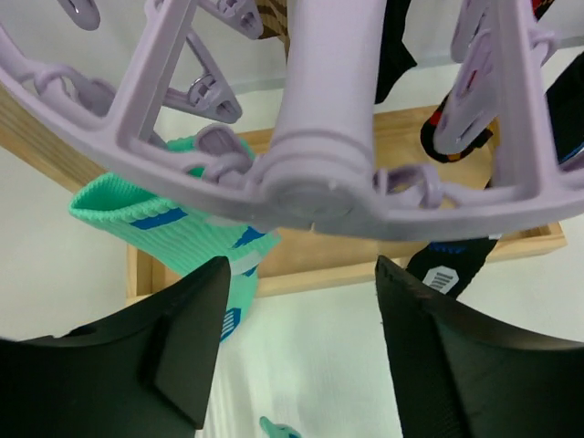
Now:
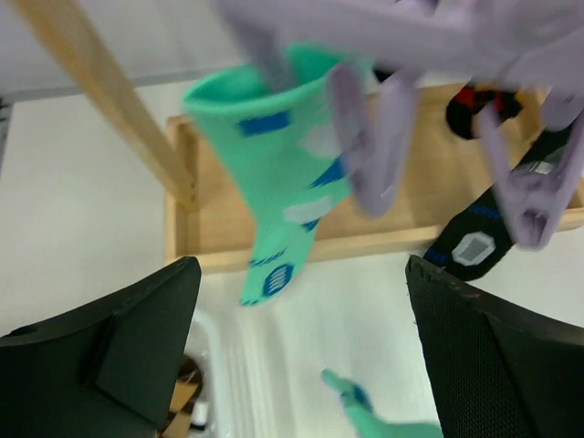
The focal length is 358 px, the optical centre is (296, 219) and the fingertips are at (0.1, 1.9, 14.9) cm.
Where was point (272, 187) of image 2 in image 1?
[195, 254]
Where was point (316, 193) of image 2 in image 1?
[242, 250]
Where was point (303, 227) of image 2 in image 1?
[241, 276]
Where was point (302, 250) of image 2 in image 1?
[246, 294]
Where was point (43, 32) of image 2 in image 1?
out of view
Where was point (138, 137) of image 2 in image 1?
[76, 182]
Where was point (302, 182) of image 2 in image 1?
[224, 246]
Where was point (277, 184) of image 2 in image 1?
[200, 251]
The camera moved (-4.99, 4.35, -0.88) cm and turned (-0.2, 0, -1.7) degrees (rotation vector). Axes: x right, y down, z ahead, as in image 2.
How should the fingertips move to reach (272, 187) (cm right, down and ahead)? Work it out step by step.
In image 1: (195, 254)
Lens distortion: small
Without the rotation = (195, 254) rotated by (0.2, 0, 1.7) degrees = (194, 250)
Parallax in x = 194 - 272 = -78 px
Pixels from centre = 194 - 296 = -102 px
Depth = (focal length * move right - pixels from centre * move ahead) / parallax = (358 * (-4.99) - (-102) * (-0.88)) / (-78) = (-1786.42 - 89.76) / (-78) = -1876.18 / (-78) = 24.1 cm
Right of the camera = (x - centre x) * depth / focal length = (272 - 296) * 24.1 / 358 = -1.6 cm
Down from the camera = (y - centre y) * depth / focal length = (187 - 219) * 24.1 / 358 = -2.2 cm
Offset = (right, down, depth) - fingertips = (-1.6, -2.2, 24.1) - (0.1, 1.9, 14.9) = (-1.7, -4.1, 9.2) cm
Would closing now pinch that exact spot? no
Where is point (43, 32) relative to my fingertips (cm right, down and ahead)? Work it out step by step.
In image 1: out of view, so can't triangulate
Estimated depth: about 22.5 cm
Right of the camera: about -16.2 cm
Down from the camera: about -11.9 cm
Offset = (right, down, depth) - fingertips = (-16.2, -11.9, 22.5) - (0.1, 1.9, 14.9) = (-16.3, -13.8, 7.6) cm
Would closing now pinch that exact spot? no
